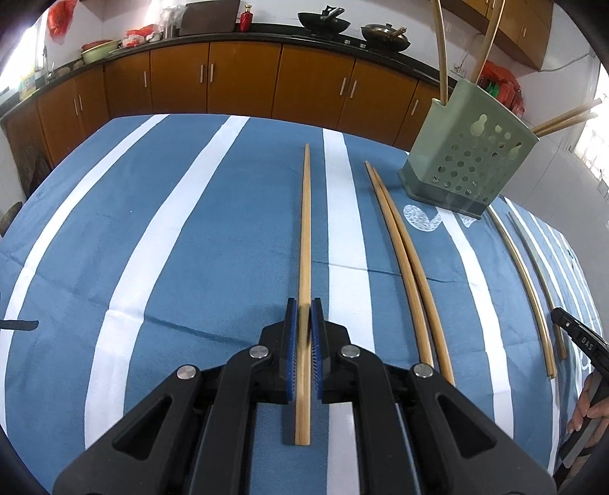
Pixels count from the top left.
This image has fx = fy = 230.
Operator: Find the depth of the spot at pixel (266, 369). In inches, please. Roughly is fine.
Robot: 3 inches
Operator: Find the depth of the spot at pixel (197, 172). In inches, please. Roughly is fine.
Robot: 8 inches
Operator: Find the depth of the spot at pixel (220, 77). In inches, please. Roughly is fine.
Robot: 37 inches
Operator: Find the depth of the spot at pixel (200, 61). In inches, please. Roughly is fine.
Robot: 34 inches
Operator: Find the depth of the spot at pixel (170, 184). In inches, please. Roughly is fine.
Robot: 7 inches
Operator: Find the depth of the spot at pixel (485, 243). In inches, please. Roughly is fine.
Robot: 9 inches
